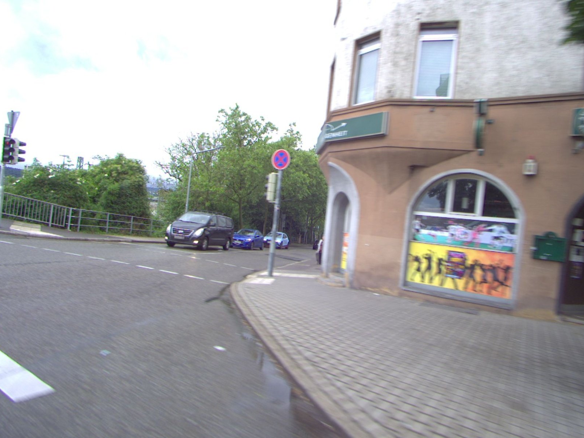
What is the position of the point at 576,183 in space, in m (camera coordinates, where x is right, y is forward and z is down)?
(5.52, 6.68, -0.67)

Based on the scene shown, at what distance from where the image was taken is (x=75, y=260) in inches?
364

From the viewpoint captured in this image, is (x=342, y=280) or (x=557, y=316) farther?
(x=342, y=280)

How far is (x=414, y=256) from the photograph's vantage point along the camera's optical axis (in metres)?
8.54

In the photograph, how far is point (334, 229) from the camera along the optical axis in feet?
34.6

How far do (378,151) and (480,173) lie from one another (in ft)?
7.55

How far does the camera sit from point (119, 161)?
22111 mm

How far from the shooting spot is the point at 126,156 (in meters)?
21.7

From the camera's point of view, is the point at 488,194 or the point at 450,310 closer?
the point at 450,310

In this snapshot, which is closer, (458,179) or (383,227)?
(458,179)

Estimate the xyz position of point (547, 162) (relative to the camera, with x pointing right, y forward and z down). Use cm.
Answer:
(513, 695, -109)

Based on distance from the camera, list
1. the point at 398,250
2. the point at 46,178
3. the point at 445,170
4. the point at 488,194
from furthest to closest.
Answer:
1. the point at 46,178
2. the point at 488,194
3. the point at 398,250
4. the point at 445,170

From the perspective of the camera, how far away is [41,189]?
56.3 ft

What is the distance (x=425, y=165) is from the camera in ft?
27.1

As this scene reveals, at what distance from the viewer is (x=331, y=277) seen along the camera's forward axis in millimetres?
10126

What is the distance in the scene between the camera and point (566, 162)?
22.3 ft

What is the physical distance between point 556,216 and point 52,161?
2006 cm

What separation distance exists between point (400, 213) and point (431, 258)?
1.25 m

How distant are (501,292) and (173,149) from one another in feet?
128

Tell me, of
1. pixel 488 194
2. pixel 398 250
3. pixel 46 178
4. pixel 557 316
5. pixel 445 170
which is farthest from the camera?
pixel 46 178

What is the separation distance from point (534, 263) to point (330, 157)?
5.36 meters

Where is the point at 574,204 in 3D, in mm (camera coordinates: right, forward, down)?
(5480, 6666, -277)

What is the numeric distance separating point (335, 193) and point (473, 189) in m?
3.75
